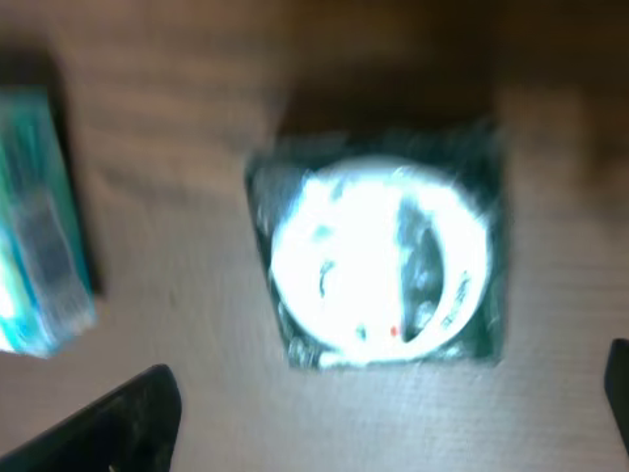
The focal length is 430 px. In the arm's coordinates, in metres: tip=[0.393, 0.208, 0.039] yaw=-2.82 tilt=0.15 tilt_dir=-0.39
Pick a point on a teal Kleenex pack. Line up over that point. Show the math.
Teal Kleenex pack: pixel (29, 302)
Going straight down, the gripper lands at: (395, 294)
Gap right in the picture ≈ -0.104 m
Gap up in the picture ≈ 0.006 m
Picture right, in the arm's axes = (cos(yaw), sin(yaw)) = (cos(-2.82), sin(-2.82)) = (-0.949, -0.316)
Picture up, in the arm's axes = (-sin(yaw), cos(yaw)) = (0.316, -0.949)
Move = gap right × picture right + gap up × picture up = -0.104 × (-0.949, -0.316) + 0.006 × (0.316, -0.949) = (0.101, 0.027) m
Goal = tip + move = (0.393, 0.208) + (0.101, 0.027) = (0.494, 0.235) m
Distance to move = √(0.101² + 0.027²) = 0.105 m
Lined up to begin with (within 0.02 m)? 0.105 ≥ 0.02, so no
